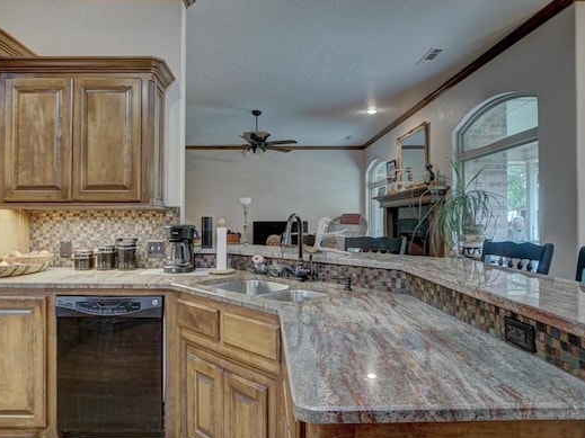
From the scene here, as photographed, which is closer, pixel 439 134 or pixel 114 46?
pixel 114 46

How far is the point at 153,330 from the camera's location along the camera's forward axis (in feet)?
6.75

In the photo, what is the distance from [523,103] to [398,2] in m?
1.64

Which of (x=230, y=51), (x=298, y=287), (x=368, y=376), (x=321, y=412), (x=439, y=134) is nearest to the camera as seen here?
(x=321, y=412)

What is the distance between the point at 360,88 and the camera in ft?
15.0

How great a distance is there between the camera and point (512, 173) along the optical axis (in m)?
3.77

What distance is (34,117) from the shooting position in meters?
2.31

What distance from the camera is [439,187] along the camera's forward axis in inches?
177

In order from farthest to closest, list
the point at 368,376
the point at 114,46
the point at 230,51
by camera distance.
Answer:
the point at 230,51 > the point at 114,46 > the point at 368,376

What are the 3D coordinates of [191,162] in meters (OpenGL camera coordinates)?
(-2.29, 1.26, -8.12)

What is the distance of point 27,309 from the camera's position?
2.04 metres

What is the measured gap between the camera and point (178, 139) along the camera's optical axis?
2.79m

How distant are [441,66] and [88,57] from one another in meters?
3.41

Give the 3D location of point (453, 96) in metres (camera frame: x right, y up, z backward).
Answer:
(1.86, 1.42, -4.33)

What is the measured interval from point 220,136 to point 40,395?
19.1ft

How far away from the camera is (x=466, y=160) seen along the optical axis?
4371 mm

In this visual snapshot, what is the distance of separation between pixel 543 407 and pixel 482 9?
310cm

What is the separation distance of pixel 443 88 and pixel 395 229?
94.1 inches

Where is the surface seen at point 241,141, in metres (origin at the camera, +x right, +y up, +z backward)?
(-1.09, 1.66, -7.76)

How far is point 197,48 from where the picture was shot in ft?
11.4

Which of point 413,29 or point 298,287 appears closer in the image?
point 298,287

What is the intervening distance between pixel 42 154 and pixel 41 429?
1.67 metres
